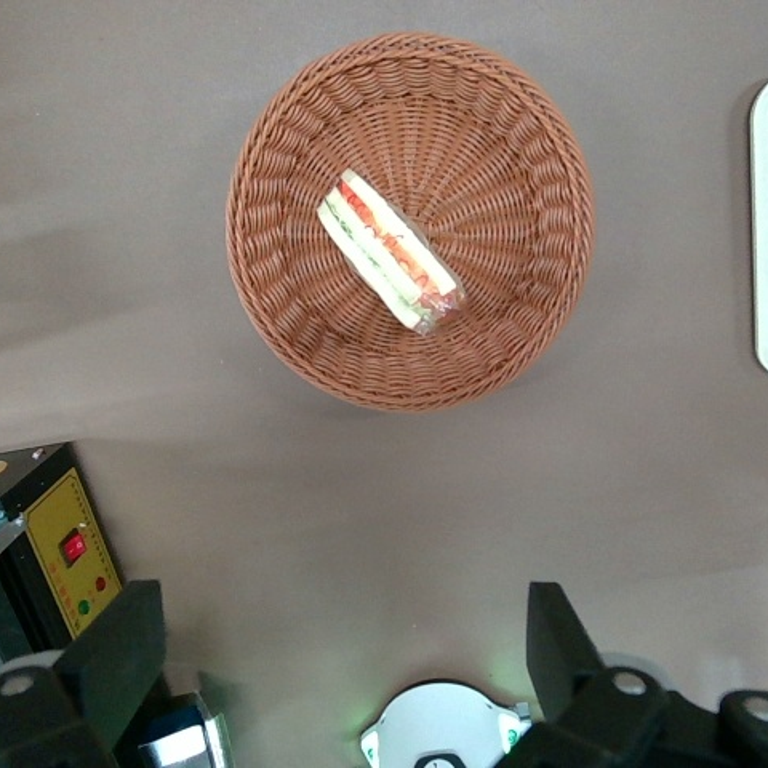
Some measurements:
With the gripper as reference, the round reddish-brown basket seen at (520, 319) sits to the right.
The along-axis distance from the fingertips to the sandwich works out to 31.5 centimetres.
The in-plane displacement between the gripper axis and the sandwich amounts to 0.8 centimetres to the right and 10.4 centimetres up.
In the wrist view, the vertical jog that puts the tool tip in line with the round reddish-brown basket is 5.2 centimetres up.
